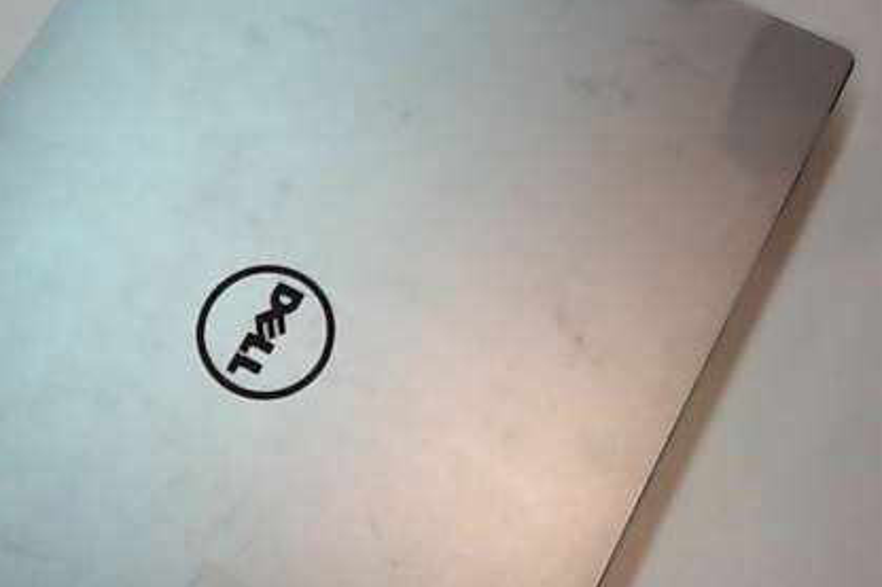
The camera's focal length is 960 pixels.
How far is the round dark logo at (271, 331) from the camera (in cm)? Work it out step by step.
Actual span ≈ 3.9 cm
Opposite edges: (198, 331), (333, 331)
Span in the image = 333 - 198 = 135 px
Distance from the camera = focal length × actual span / span in the image = 960 × 3.9 / 135 = 27.7 cm
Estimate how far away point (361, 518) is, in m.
0.262
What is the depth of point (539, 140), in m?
0.289
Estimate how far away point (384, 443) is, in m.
0.267
